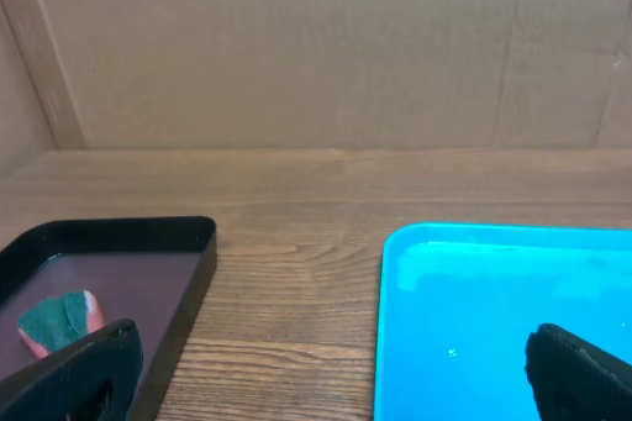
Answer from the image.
Q1. Quick one: lateral offset from the jaws to the dark tray at pixel (141, 261)? In centimeters, please.
A1. left: 19.0

Q2. camera to the dark tray at pixel (141, 261) distance pls
In centimeters, please. Leave out the unit.
A2. 39.0

